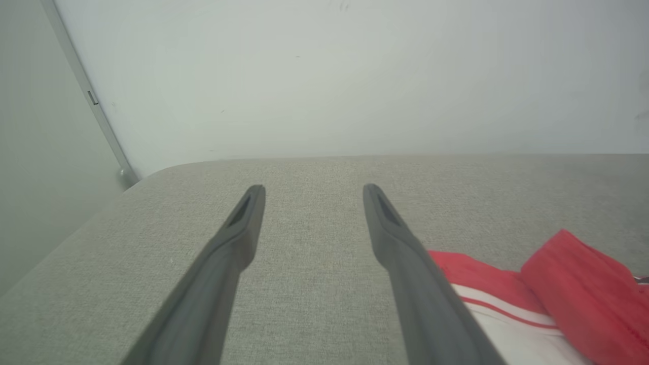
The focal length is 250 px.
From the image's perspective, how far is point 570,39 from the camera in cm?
49.4

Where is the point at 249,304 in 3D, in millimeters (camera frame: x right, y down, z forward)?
(-63, 111, 209)

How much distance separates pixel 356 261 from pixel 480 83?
1.765 ft

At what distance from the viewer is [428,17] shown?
49.8 cm

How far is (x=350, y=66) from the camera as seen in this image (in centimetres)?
55.9

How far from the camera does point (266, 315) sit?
0.659 feet

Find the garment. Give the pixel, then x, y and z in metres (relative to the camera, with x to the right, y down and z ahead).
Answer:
[573, 284], at (0.159, 0.070, 0.150)

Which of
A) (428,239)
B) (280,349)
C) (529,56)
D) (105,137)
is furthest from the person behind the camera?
(105,137)

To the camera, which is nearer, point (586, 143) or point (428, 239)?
point (428, 239)

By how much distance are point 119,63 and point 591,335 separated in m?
0.883

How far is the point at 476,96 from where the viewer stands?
569 mm

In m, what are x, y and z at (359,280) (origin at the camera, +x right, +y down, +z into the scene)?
(0.032, 0.096, 0.222)

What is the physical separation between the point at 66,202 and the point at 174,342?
77.4cm

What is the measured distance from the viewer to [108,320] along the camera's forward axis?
203mm

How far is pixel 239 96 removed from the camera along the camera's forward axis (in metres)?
0.614

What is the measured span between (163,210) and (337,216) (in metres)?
0.242

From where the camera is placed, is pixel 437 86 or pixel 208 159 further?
pixel 208 159

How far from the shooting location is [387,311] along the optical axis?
0.197m
